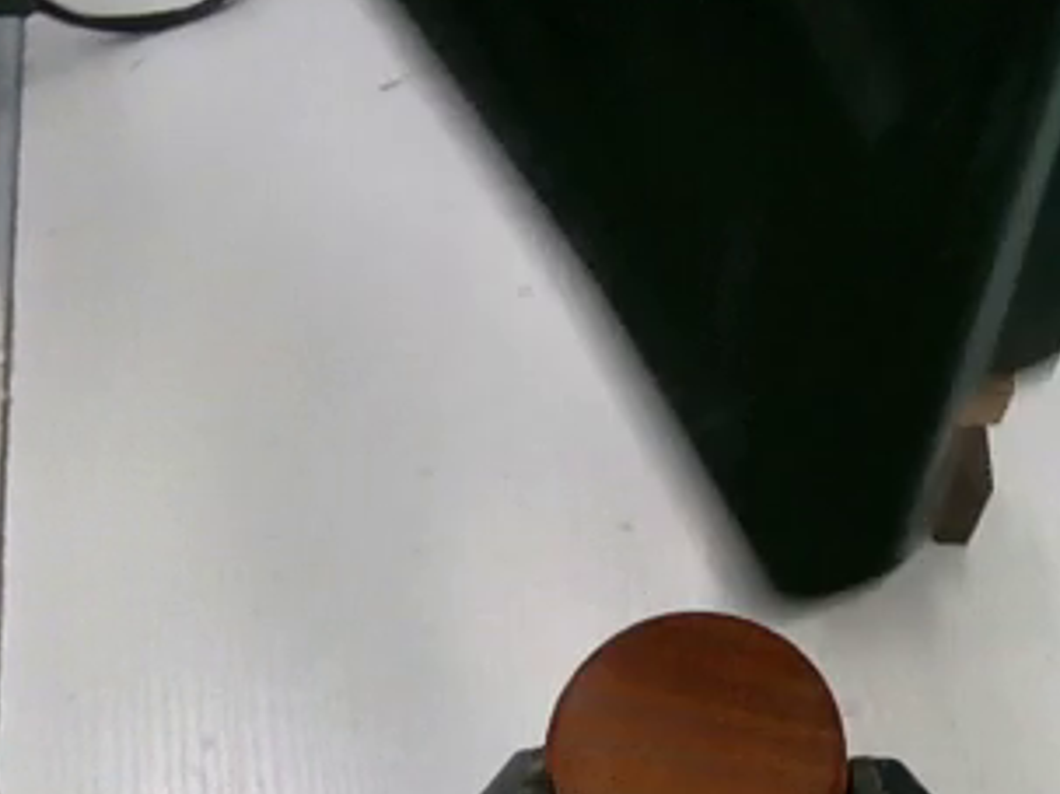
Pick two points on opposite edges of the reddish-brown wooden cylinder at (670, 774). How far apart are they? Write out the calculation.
Physical size ≈ 2.9 cm
Endpoints: (550, 774), (848, 774)
Apparent size = 848 - 550 = 298 px
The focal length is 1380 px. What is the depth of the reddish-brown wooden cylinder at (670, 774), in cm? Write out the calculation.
Distance from the camera = focal length · physical size / apparent size = 1380 · 2.9 / 298 = 13.4 cm
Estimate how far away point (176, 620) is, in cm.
34.0
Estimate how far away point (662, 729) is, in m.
0.14
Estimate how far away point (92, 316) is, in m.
0.38
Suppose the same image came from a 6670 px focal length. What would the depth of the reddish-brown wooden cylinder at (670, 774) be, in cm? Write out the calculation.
Distance from the camera = focal length · physical size / apparent size = 6670 · 2.9 / 298 = 64.9 cm
